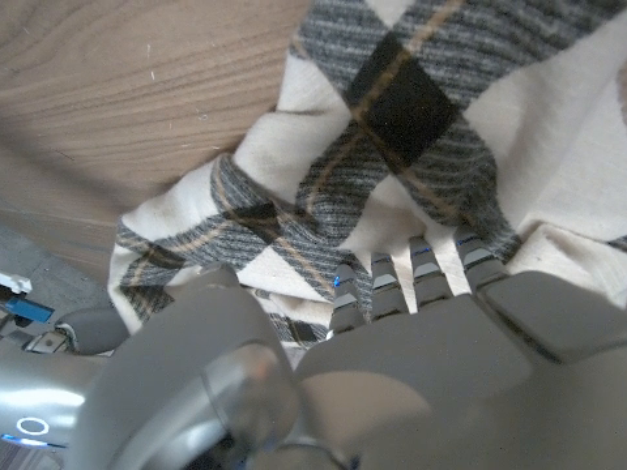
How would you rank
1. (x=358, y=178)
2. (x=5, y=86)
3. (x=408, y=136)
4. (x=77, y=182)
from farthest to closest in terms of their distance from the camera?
(x=77, y=182) > (x=5, y=86) > (x=358, y=178) > (x=408, y=136)

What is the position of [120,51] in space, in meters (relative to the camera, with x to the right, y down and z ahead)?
(-0.110, -0.098, 0.186)

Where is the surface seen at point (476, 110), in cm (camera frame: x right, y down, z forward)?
(6.1, -4.2, 10.2)

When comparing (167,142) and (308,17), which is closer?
(308,17)

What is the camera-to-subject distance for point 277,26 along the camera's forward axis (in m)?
0.13

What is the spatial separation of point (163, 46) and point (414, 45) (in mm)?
137

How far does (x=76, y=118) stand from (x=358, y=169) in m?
0.25

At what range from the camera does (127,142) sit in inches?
10.21

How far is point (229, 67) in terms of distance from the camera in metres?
0.16

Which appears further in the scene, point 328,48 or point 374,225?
point 374,225

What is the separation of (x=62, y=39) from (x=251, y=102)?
0.13 metres

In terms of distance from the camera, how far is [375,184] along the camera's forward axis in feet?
0.46

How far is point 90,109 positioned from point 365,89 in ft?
0.76

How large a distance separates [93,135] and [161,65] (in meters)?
0.14

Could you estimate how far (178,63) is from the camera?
17.2 cm

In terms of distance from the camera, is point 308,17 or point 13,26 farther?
point 13,26

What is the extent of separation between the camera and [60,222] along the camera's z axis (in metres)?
0.54

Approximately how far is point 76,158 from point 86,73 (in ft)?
0.46

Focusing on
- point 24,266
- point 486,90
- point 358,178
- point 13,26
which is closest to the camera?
point 486,90

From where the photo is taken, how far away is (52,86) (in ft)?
0.81

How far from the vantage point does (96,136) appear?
0.899 ft

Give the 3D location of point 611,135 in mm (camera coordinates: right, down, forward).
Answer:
(102, -31, 89)

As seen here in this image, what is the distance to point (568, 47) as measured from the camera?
0.08 meters
